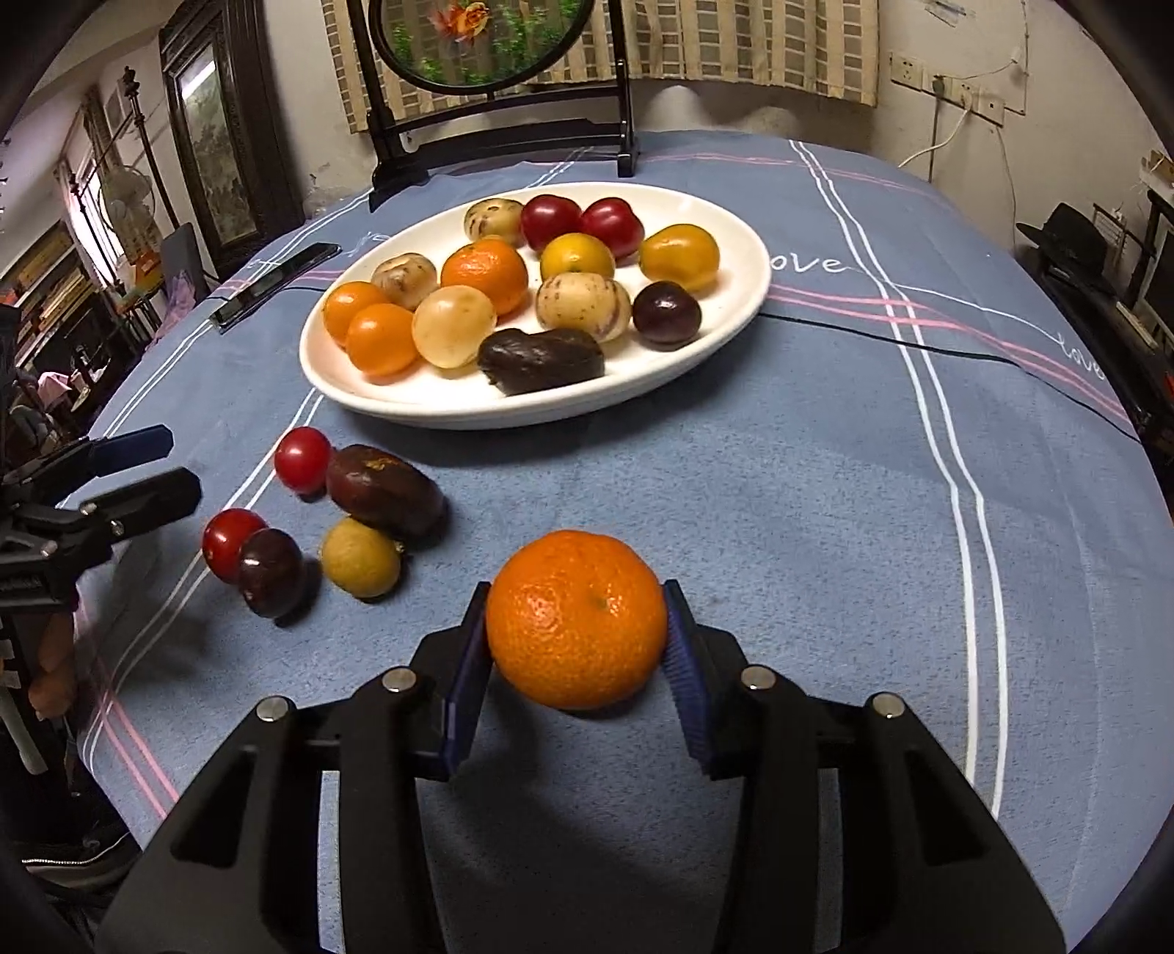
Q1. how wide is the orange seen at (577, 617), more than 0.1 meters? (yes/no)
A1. no

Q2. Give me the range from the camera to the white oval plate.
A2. The estimated depth of the white oval plate from the camera is 0.141 meters.

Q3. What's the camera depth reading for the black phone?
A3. The black phone sits 0.359 meters from the camera.

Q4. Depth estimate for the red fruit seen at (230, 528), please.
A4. The depth of the red fruit seen at (230, 528) is 0.134 meters.

